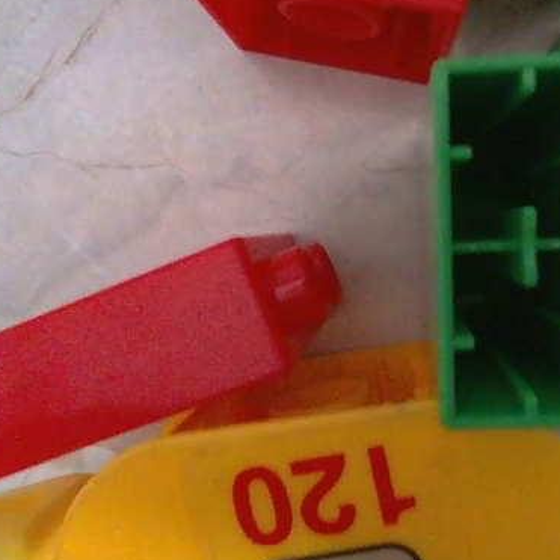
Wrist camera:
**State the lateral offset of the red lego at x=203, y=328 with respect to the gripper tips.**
Left: 17 mm

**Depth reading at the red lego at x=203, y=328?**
63 mm

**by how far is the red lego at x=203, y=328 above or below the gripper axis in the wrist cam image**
Up: 40 mm

